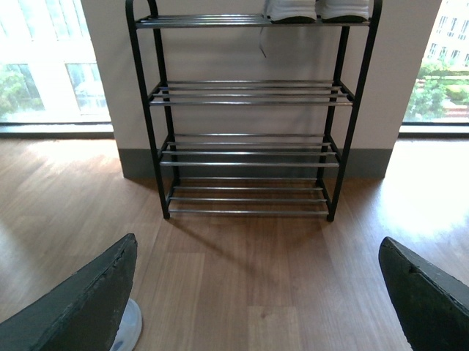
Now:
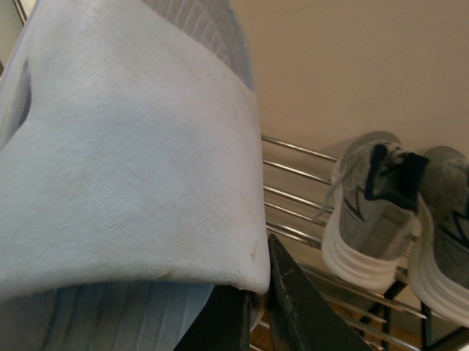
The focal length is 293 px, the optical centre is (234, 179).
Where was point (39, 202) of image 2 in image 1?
out of view
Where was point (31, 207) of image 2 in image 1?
out of view
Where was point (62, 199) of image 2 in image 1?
out of view
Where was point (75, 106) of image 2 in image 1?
out of view
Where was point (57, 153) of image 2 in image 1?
out of view
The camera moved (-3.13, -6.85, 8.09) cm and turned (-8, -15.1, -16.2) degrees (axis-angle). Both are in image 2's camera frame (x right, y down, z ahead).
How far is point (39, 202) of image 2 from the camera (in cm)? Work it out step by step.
Same point in image 1: out of view, so can't triangulate
Estimated depth ≈ 6.0 cm
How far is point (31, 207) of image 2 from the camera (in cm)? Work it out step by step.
Same point in image 1: out of view, so can't triangulate
Estimated depth ≈ 6.0 cm
